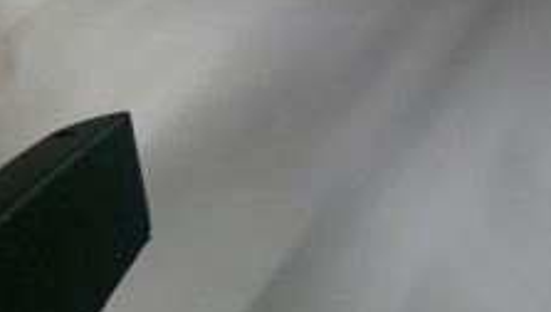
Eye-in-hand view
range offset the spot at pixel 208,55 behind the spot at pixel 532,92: 0.028 m
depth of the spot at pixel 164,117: 0.170 m
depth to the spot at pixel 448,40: 0.168 m
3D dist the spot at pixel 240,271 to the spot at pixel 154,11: 0.103 m
